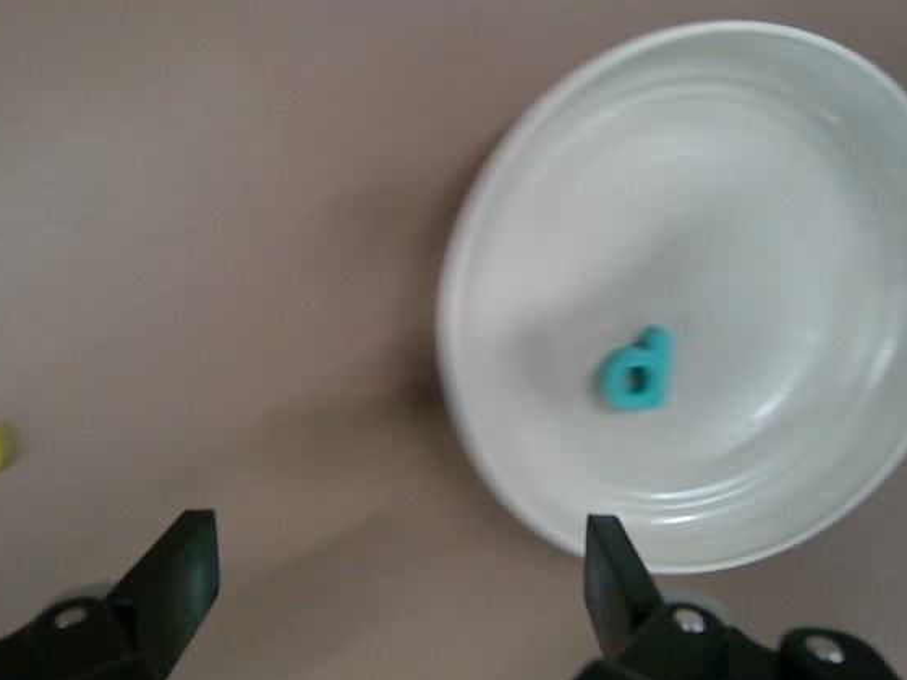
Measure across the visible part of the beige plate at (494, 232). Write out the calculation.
Actual span ≈ 19.9 cm
Opposite edges: (698, 25), (698, 572)
Span in the image = 572 − 25 = 547 px
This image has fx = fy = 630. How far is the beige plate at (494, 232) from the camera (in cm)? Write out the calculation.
Distance from the camera = focal length × actual span / span in the image = 630 × 19.9 / 547 = 22.9 cm
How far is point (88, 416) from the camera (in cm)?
22.4
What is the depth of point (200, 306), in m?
0.222
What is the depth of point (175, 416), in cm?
22.8
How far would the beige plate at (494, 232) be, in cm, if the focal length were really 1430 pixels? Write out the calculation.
Distance from the camera = focal length × actual span / span in the image = 1430 × 19.9 / 547 = 52.0 cm
